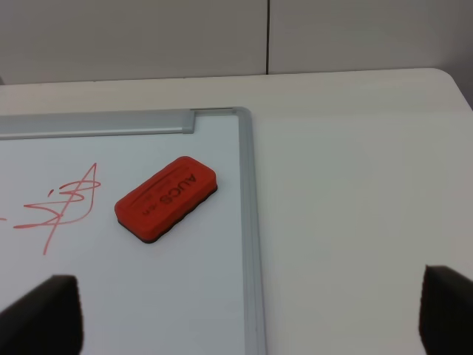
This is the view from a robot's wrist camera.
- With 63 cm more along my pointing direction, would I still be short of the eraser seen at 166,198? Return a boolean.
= false
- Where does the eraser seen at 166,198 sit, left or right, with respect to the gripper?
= left
